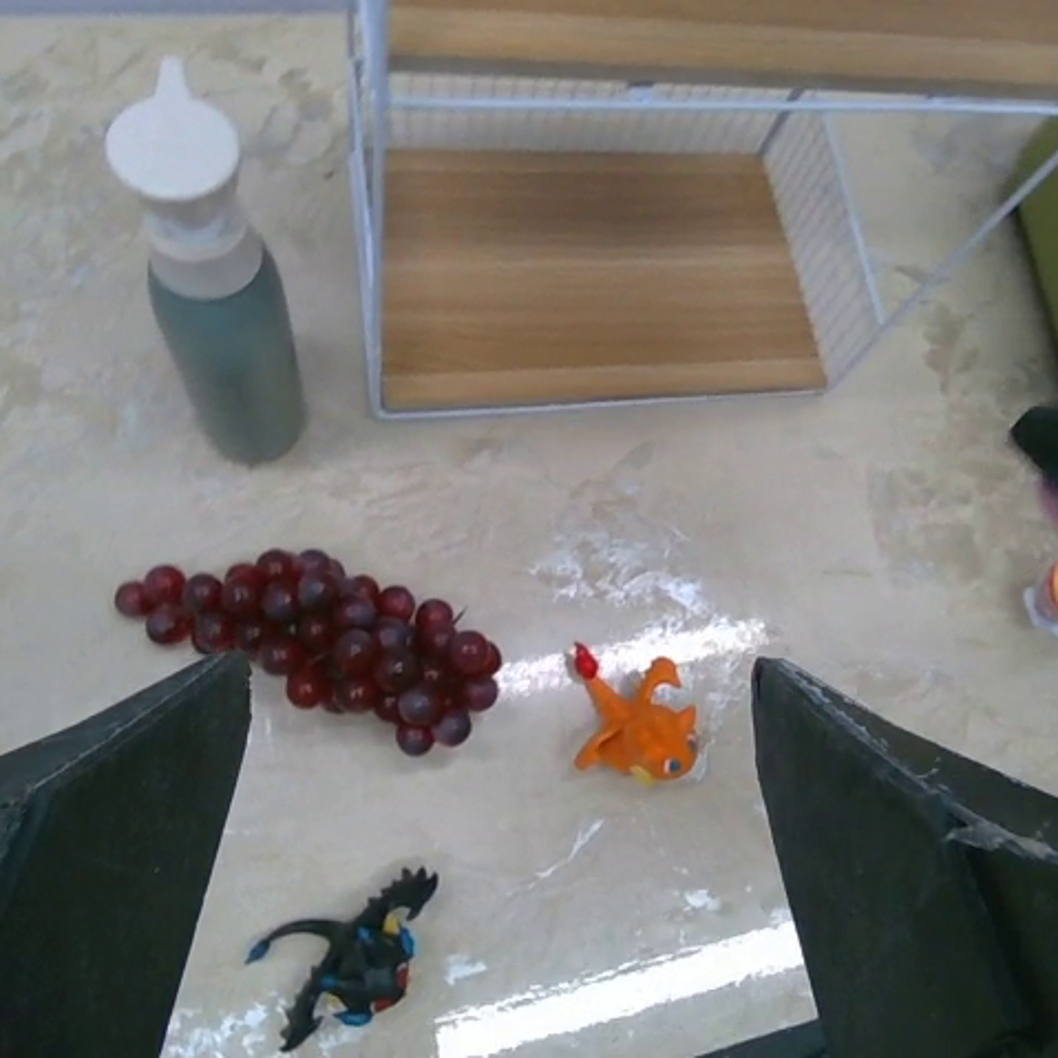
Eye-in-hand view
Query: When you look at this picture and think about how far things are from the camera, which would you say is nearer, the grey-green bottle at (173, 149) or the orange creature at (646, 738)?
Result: the grey-green bottle
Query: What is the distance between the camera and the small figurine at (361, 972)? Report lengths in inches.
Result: approximately 14.7 in
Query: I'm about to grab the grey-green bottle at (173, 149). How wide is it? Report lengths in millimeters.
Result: approximately 51 mm
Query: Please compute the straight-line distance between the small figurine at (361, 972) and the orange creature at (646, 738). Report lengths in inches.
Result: approximately 6.6 in
